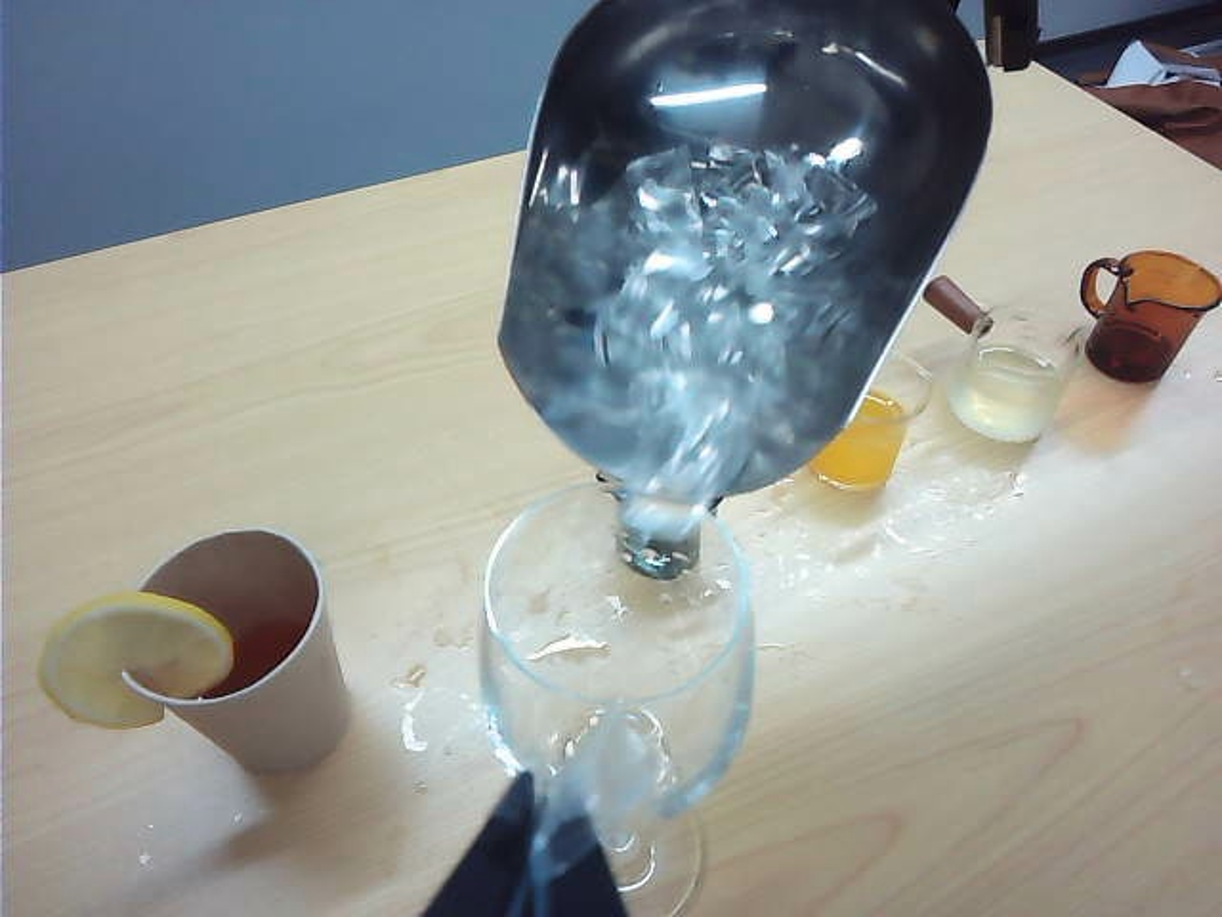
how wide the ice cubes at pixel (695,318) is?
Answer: Something like 0.084 m.
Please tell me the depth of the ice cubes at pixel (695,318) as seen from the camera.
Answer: Looks like 0.225 m.
